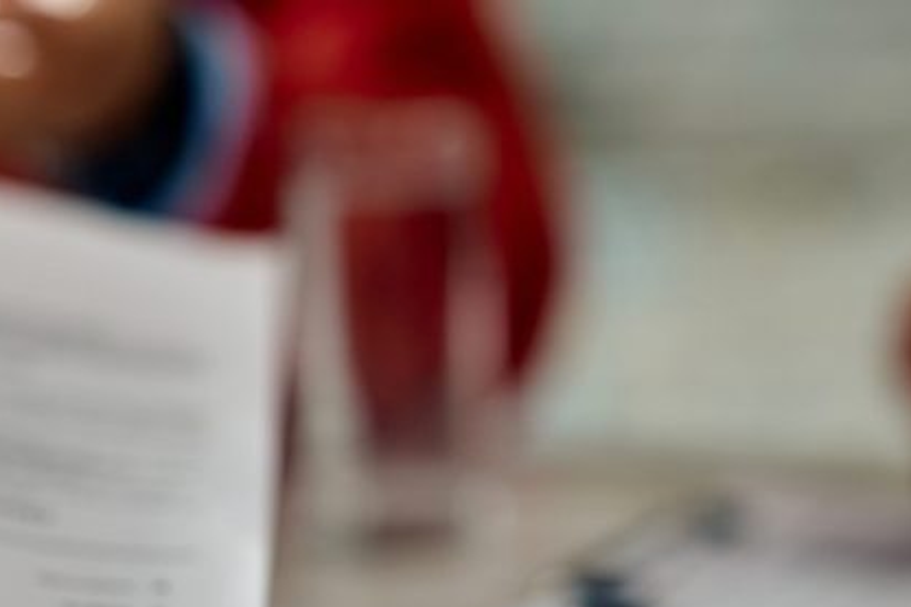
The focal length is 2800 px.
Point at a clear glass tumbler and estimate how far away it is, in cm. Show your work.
Pixel: (397, 321)
Edges: (393, 106), (401, 540)
Span in pixels = sqrt((401 - 393)^2 + (540 - 106)^2) = 434 px
Physical span ≈ 13.4 cm
Distance from the camera = focal length * physical span / span in pixels = 2800 * 13.4 / 434 = 86.5 cm
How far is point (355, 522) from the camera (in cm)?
84.3
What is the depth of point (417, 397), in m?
0.865
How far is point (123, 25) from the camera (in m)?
0.941
